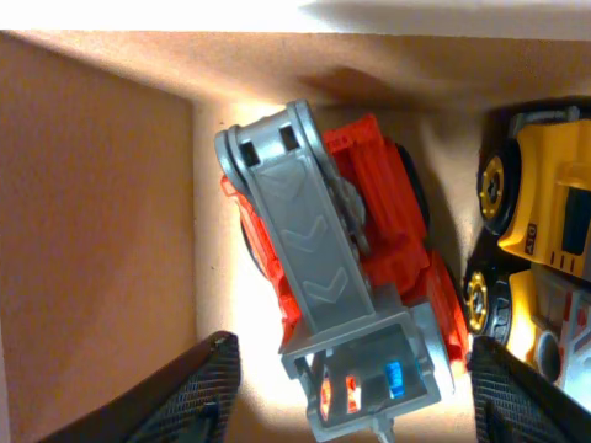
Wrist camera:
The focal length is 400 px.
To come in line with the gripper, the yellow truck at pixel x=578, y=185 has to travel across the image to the left.
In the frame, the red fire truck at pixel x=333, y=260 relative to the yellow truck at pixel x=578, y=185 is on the left.
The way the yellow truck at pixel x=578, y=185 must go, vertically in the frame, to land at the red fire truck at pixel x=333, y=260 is down.
